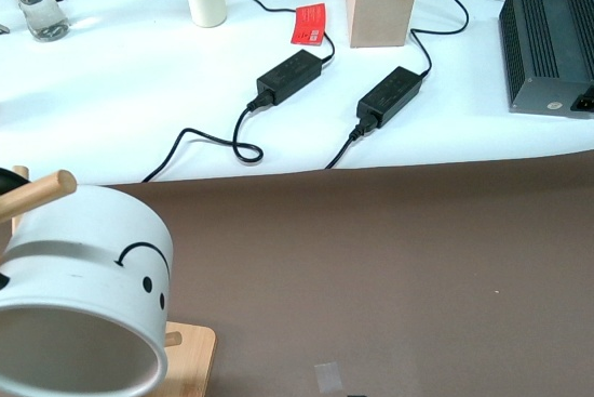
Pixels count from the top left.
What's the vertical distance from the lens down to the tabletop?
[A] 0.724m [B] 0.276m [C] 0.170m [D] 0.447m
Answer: [D] 0.447m
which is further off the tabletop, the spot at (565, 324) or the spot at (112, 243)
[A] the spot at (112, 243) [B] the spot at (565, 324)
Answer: [A] the spot at (112, 243)
